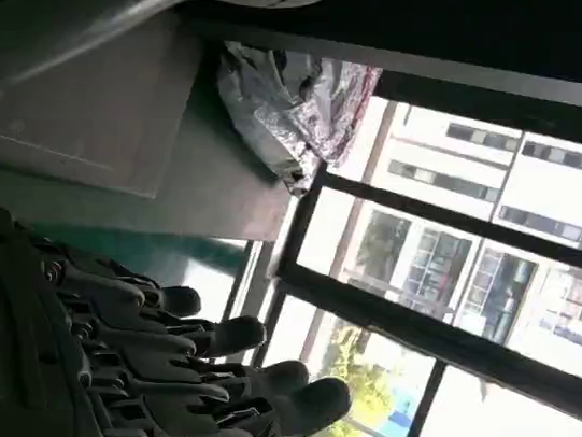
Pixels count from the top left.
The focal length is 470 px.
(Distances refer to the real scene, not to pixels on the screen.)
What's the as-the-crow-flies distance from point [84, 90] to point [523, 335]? 8 feet
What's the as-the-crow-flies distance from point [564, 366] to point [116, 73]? 8 feet
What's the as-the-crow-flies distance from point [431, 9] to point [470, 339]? 8 feet
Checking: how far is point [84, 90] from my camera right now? 1 foot
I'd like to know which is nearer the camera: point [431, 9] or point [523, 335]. Point [431, 9]
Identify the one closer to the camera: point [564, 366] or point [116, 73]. Point [116, 73]
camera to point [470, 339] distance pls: 8 feet
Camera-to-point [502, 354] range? 7 feet
